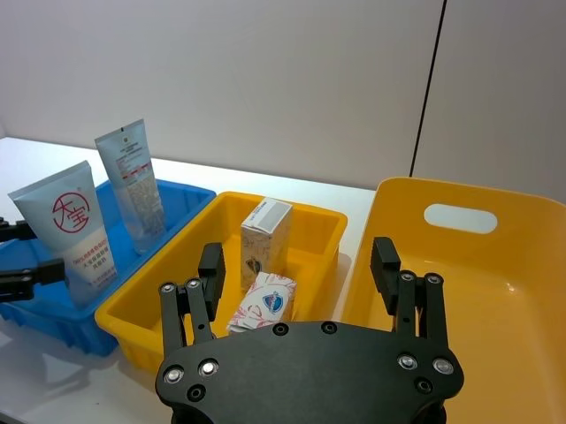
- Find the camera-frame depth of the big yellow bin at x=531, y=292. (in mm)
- Approx. 386 millimetres.
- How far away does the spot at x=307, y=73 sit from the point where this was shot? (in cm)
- Approx. 53.3 centimetres.
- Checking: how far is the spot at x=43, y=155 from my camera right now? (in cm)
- Approx. 75.5 centimetres.
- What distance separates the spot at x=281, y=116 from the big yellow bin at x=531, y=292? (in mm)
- Approx. 429 millimetres.
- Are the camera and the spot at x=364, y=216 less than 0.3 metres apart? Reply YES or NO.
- NO.
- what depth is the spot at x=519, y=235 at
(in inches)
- Approx. 15.5 inches.
